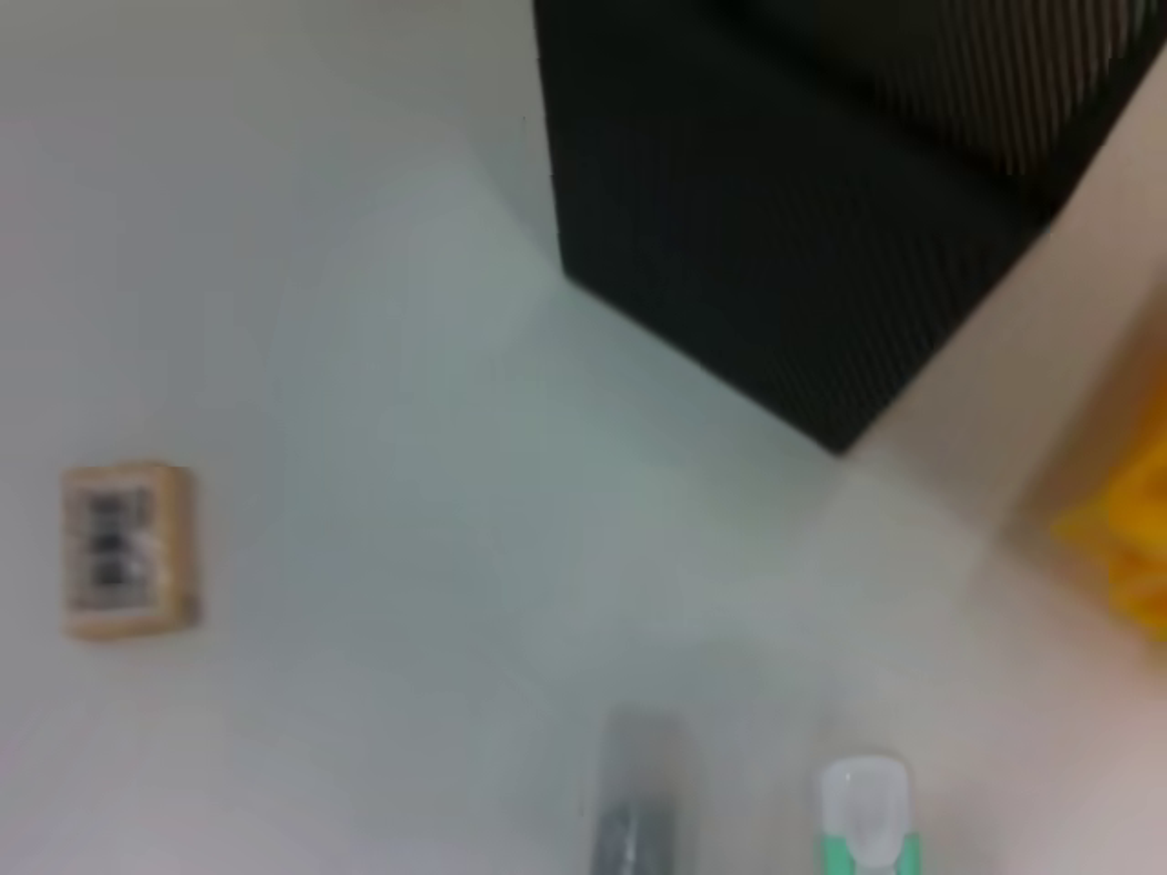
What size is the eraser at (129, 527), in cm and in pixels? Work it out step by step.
True size ≈ 3.3 cm
Edges: (128, 464), (132, 635)
Apparent size = √((132 − 128)² + (635 − 464)²) = 171 px
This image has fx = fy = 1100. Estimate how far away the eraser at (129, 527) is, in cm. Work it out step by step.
Distance from the camera = focal length × true size ÷ apparent size = 1100 × 3.3 ÷ 171 = 21.2 cm
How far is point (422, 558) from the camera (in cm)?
22.2
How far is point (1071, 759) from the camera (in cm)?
21.3
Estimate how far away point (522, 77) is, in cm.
24.5
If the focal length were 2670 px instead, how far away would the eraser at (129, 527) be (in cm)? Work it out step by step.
Distance from the camera = focal length × true size ÷ apparent size = 2670 × 3.3 ÷ 171 = 51.5 cm
